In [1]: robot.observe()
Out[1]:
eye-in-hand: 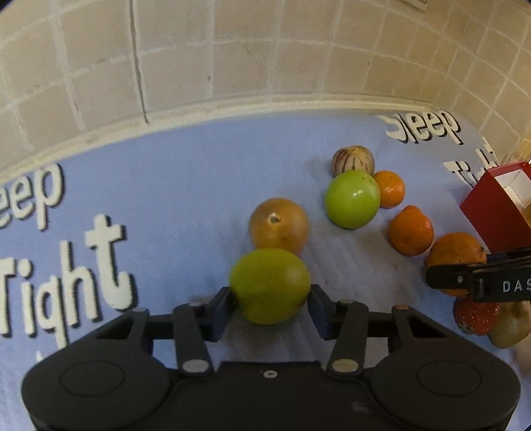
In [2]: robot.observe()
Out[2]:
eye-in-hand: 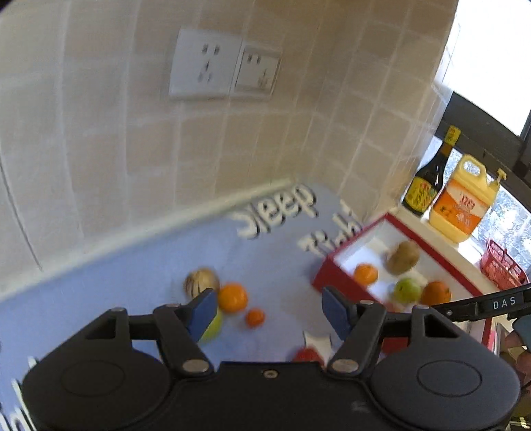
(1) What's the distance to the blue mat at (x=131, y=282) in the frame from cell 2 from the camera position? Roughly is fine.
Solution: 29 centimetres
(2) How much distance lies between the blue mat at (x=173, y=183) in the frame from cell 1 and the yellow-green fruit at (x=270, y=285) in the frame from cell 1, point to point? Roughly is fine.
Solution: 14 centimetres
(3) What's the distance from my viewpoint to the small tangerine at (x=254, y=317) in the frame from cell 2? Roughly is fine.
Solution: 29 centimetres
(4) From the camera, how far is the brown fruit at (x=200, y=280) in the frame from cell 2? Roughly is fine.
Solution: 29 centimetres
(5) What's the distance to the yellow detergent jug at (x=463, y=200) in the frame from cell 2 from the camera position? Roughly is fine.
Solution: 52 centimetres
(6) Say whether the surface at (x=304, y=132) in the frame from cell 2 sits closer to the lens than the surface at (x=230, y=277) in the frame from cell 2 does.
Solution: no
